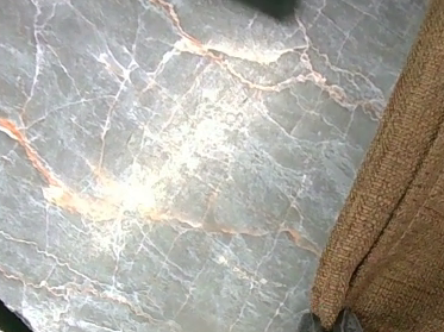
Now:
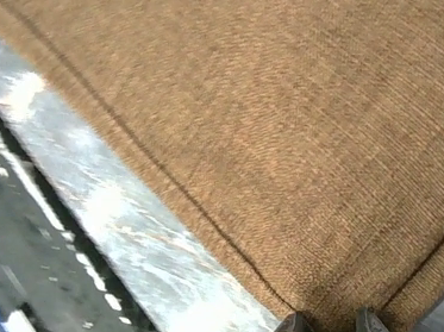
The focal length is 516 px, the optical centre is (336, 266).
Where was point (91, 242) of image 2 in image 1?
out of view
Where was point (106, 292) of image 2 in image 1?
out of view
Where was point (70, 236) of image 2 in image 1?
out of view
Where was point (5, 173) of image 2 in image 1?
out of view
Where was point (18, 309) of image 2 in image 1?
out of view
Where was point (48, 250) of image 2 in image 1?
out of view
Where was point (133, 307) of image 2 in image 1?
out of view
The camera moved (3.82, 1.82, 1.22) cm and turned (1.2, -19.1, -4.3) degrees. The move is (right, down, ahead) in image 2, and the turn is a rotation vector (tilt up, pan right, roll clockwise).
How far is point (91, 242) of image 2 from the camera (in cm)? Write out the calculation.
In image 1: out of view, so can't triangulate
Depth ≈ 19.6 cm
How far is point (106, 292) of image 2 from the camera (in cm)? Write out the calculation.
In image 1: out of view, so can't triangulate
Depth ≈ 19.6 cm
